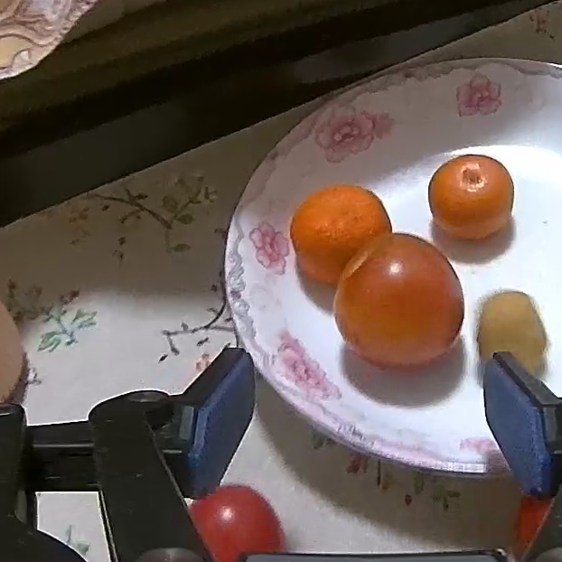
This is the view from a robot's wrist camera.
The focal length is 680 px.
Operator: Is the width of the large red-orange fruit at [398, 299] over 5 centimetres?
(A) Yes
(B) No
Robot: B
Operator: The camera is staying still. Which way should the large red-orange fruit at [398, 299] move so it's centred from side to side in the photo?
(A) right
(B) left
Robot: B
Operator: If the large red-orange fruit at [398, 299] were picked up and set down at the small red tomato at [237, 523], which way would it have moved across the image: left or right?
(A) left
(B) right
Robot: A
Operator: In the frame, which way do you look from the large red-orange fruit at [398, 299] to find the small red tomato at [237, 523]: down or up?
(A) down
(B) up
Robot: A
